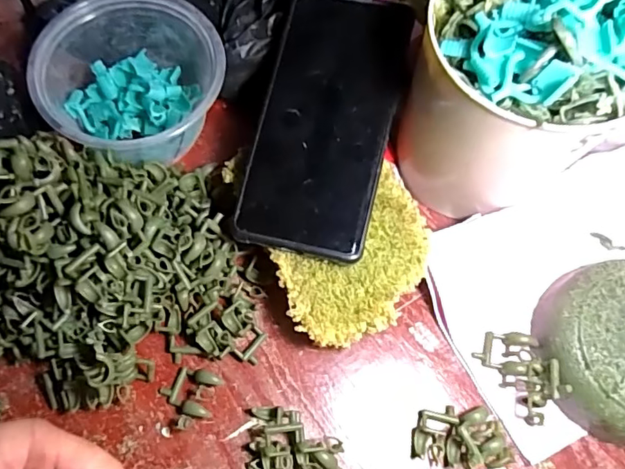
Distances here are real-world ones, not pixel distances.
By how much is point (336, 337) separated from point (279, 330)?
43 mm

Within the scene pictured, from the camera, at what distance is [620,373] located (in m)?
0.291

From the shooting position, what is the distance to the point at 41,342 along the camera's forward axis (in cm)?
26.7

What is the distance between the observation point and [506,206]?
341mm

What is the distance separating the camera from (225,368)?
11.87 inches

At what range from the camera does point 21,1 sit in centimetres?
39.8

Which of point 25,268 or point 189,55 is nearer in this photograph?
point 25,268

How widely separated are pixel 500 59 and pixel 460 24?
0.032 meters

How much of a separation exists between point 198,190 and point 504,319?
21.0cm

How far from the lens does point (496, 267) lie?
13.26 inches

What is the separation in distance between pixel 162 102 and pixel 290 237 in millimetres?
131

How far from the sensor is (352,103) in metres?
0.308

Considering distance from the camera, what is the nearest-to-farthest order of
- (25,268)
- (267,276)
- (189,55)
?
(25,268) → (267,276) → (189,55)

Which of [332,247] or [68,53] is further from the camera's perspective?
[68,53]

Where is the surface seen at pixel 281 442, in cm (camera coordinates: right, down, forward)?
(-1.8, 11.8, 28.2)

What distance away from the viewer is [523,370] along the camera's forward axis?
308mm

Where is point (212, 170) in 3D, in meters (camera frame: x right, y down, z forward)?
(-0.068, -0.042, 0.339)

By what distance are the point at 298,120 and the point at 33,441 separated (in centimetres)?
22.0

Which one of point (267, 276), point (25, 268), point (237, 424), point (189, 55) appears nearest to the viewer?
point (25, 268)

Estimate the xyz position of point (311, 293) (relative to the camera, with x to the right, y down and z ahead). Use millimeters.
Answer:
(-2, 34, 290)

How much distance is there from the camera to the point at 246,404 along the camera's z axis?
29.5 centimetres

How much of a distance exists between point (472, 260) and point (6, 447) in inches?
10.86

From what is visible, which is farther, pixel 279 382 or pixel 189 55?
pixel 189 55
